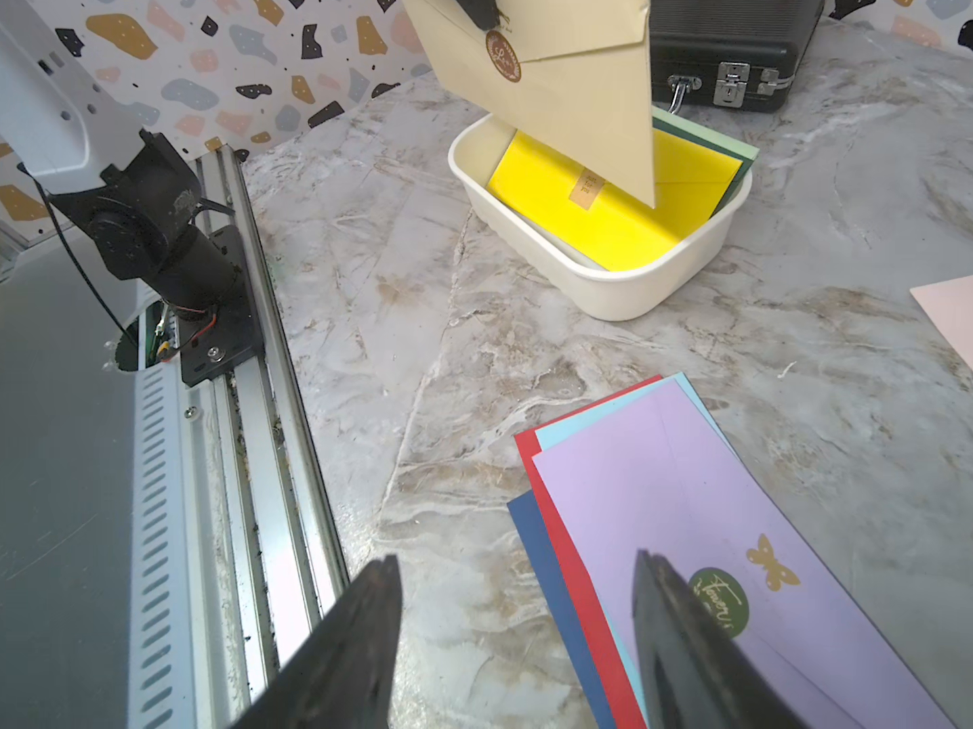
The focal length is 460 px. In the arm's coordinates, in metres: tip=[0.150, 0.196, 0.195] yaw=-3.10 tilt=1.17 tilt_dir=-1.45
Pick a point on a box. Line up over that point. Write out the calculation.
Box: pixel (615, 296)
Where the gripper would land: (586, 666)
Offset right in the image: about 0.041 m
Offset up in the image: about 0.191 m
Image right, in the arm's axes = (cos(yaw), sin(yaw)) = (cos(-3.10), sin(-3.10)) = (-0.999, -0.042)
Image up, in the arm's axes = (-sin(yaw), cos(yaw)) = (0.042, -0.999)
Move = offset right * image right + offset up * image up = 0.041 * (-0.999, -0.042) + 0.191 * (0.042, -0.999) = (-0.033, -0.193) m
New position = tip + move = (0.150, 0.196) + (-0.033, -0.193) = (0.117, 0.003) m
Length of the move = sqrt((-0.033)^2 + (-0.193)^2) = 0.196 m
Lined up already (within 0.02 m)? 0.196 >= 0.02, so no
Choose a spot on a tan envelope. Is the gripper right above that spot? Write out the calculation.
Tan envelope: pixel (572, 78)
Where the gripper would land: (586, 666)
Offset right in the image: about 0.026 m (as if seen from straight overhead; perspective puts the point's pixel left of the landing spot)
Offset up in the image: about 0.218 m
Image right, in the arm's axes = (cos(yaw), sin(yaw)) = (cos(-3.10), sin(-3.10)) = (-0.999, -0.042)
Image up, in the arm's axes = (-sin(yaw), cos(yaw)) = (0.042, -0.999)
Move = offset right * image right + offset up * image up = 0.026 * (-0.999, -0.042) + 0.218 * (0.042, -0.999) = (-0.017, -0.219) m
New position = tip + move = (0.150, 0.196) + (-0.017, -0.219) = (0.133, -0.023) m
Length of the move = sqrt((-0.017)^2 + (-0.219)^2) = 0.220 m
Lined up (within 0.02 m)? 0.220 >= 0.02, so no
